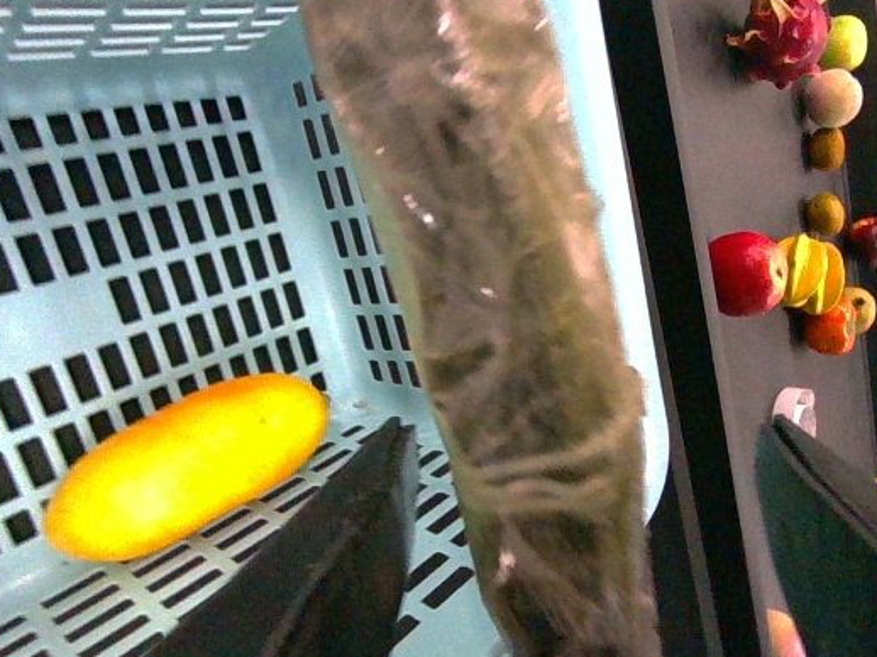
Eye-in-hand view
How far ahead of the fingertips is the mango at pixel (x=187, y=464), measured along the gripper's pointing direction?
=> 13.8 cm.
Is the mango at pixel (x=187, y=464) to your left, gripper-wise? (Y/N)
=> Y.
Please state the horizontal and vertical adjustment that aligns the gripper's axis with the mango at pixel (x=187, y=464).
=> Left by 15.1 cm; down by 13.3 cm.
